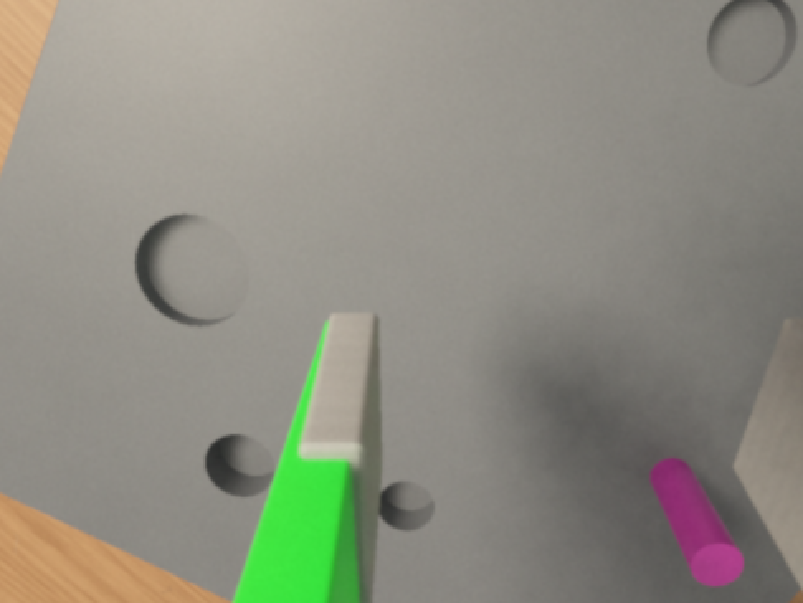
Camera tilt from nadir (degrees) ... 18
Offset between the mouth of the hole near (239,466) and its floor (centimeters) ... 0.9
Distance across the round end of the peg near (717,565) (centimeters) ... 1.0
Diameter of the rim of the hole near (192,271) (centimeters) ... 2.5
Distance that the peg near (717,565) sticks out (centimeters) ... 3.0
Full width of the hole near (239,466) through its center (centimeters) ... 1.7
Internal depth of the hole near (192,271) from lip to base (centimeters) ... 0.5
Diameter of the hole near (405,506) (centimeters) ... 1.4
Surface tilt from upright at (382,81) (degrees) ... 90
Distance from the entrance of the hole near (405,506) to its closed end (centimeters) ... 0.8
